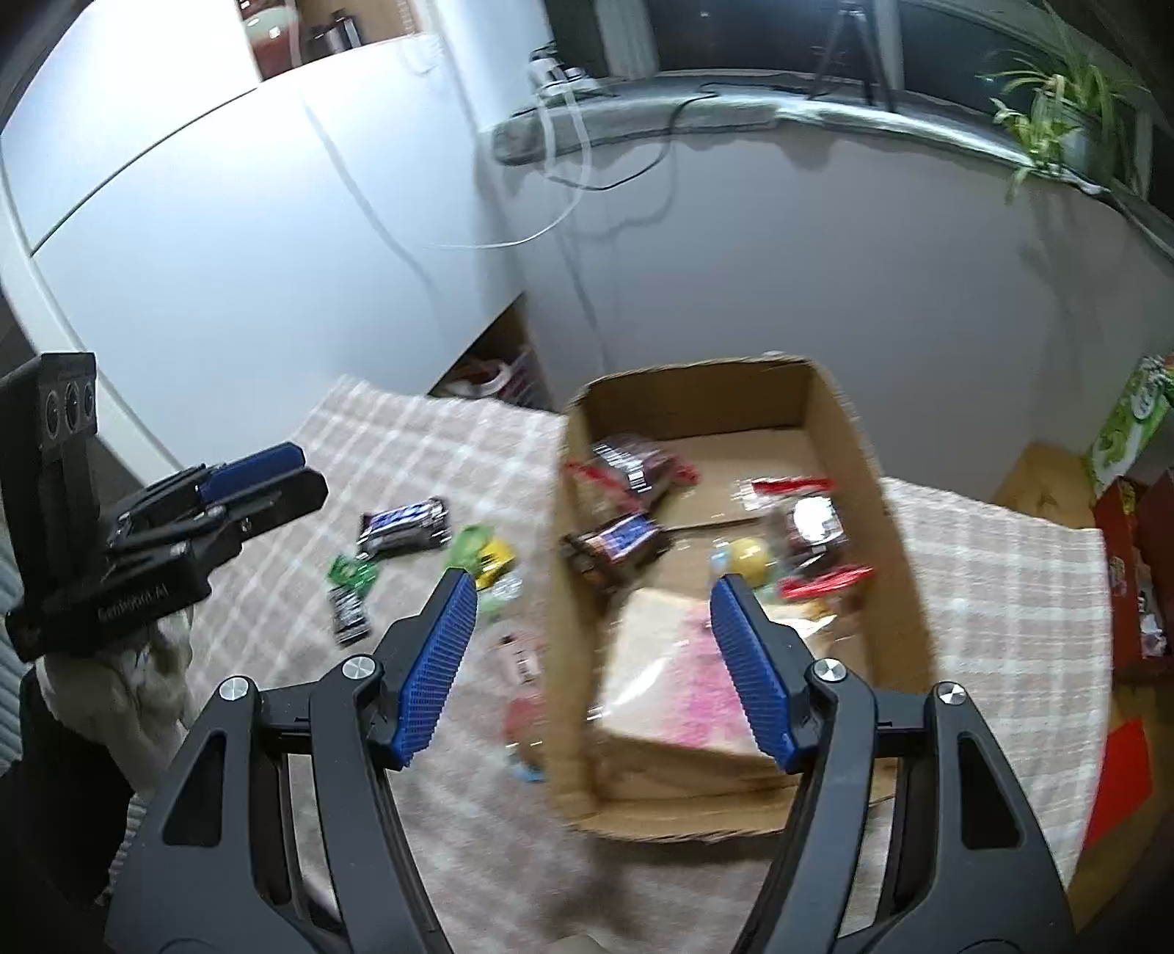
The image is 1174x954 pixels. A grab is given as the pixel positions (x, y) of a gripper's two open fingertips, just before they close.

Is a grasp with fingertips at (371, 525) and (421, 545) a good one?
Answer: No

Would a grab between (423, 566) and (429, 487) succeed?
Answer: Yes

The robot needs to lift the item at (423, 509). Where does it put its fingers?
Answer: [[389, 567], [401, 503]]

